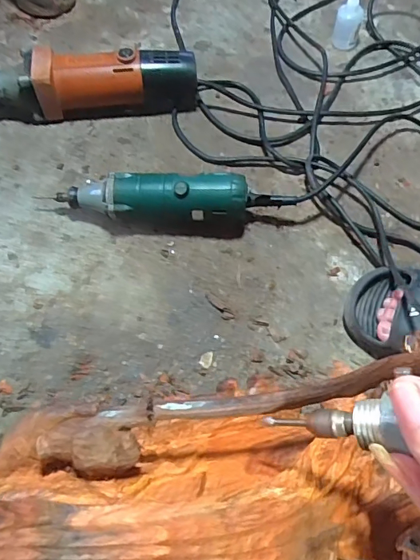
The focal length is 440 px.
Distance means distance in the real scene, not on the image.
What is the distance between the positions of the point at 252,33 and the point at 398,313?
48.9 centimetres

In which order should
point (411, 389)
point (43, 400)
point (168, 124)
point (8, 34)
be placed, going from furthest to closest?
1. point (8, 34)
2. point (168, 124)
3. point (43, 400)
4. point (411, 389)

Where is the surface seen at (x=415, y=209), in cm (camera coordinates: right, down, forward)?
(24.8, -8.5, 53.5)

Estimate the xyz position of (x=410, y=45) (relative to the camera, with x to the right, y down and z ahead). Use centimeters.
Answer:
(29.6, -34.8, 65.8)

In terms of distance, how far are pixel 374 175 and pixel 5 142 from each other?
46.5cm

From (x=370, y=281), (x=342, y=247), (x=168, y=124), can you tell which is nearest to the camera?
(x=370, y=281)

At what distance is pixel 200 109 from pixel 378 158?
0.243 meters

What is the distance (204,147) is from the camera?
1.877 feet

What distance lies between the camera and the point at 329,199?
0.526 m

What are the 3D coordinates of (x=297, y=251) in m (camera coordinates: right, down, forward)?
(0.100, -0.032, 0.509)

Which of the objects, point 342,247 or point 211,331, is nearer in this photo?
point 211,331

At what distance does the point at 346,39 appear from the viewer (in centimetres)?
65.9

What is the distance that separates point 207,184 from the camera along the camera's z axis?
471mm

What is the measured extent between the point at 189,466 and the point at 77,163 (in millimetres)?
450

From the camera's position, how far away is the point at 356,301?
0.465 meters

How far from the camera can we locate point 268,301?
477 millimetres

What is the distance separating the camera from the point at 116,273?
483mm

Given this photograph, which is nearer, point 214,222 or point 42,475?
point 42,475

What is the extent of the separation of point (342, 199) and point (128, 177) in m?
0.257

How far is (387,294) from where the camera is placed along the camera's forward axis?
0.473 meters

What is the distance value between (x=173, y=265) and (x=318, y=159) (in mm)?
225

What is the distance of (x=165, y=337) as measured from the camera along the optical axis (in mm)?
453

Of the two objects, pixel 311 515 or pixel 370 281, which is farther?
pixel 370 281
